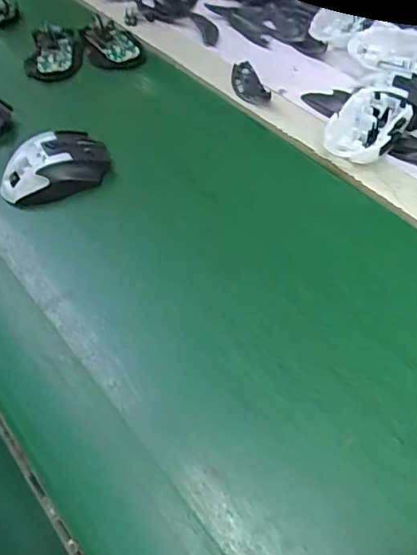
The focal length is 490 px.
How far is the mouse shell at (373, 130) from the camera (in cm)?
53.9
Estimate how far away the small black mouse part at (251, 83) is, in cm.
61.7
